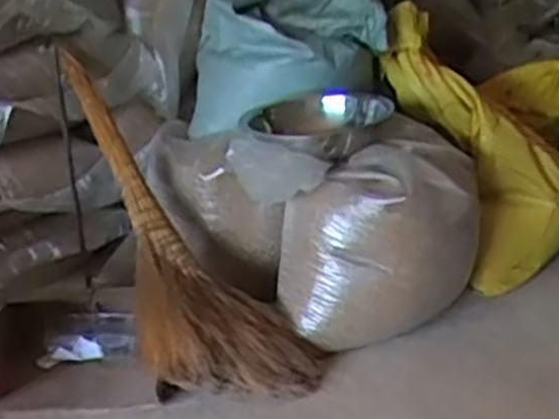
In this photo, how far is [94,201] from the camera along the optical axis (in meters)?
1.711

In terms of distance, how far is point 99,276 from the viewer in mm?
1742

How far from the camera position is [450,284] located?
1520 millimetres

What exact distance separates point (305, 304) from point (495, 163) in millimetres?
497

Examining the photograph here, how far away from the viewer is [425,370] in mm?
1395

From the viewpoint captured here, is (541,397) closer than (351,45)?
Yes

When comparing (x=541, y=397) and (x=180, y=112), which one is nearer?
(x=541, y=397)

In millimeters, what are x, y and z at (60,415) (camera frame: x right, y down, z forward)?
(-358, 338, 1357)

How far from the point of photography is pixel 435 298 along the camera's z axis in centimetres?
148.1

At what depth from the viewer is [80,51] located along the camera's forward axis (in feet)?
5.257

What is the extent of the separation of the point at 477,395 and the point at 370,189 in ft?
1.300

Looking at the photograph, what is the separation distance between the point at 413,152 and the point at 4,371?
31.63 inches

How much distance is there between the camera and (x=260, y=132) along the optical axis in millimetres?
1416

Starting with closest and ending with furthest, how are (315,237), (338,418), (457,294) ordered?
1. (338,418)
2. (315,237)
3. (457,294)

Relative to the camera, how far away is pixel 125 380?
1394 millimetres

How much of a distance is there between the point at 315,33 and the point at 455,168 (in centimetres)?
40.8

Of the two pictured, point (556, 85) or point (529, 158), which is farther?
point (556, 85)

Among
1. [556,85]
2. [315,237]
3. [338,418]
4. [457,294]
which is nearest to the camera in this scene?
[338,418]

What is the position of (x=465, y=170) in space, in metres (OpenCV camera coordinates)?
(0.336, -0.070, 1.445)

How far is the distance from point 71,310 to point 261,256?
1.188 feet

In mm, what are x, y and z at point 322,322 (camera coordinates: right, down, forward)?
(75, 199, 1427)

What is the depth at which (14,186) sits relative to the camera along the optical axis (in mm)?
1601

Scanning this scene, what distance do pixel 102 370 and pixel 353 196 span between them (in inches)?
20.75
